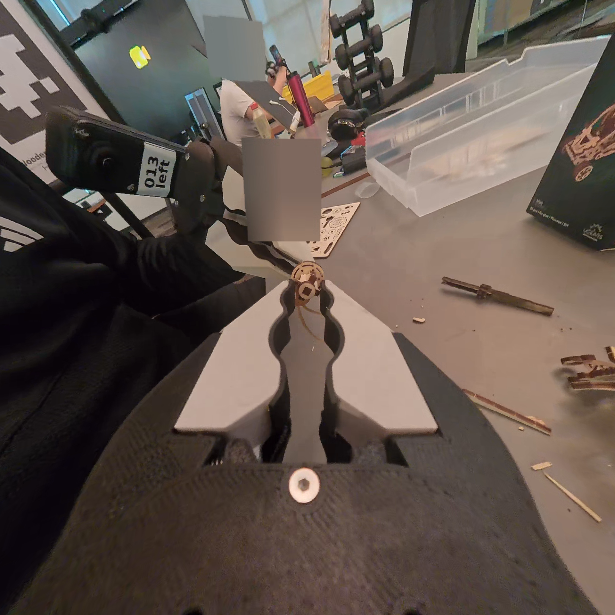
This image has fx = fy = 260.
Q1. When you look at this photo, can you tell me which of the two, the spot at (480, 541) or the spot at (432, 68), is positioned farther away from the camera that took it?
A1. The spot at (432, 68).

Q2. The spot at (526, 176) or the spot at (76, 272), which one's closer?
A2. The spot at (76, 272).

Q3. Report the depth value at the spot at (249, 106).
A3. 167.7 centimetres.

Q4. Depth reading at the spot at (304, 347)?
A4. 30.3 centimetres.

Q5. The spot at (600, 200) — depth?
A5. 22.8 centimetres.

